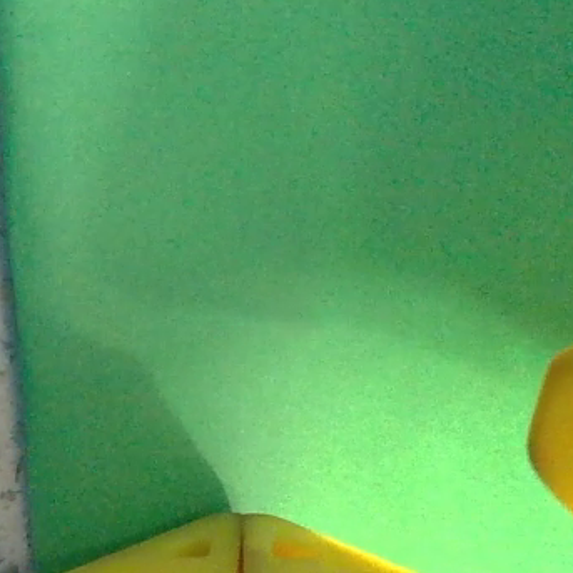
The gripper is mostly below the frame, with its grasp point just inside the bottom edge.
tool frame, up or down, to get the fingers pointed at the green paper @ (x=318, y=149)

up

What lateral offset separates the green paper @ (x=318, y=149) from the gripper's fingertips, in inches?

0.4 inches right

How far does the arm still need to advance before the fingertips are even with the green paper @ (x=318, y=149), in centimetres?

2.1 centimetres

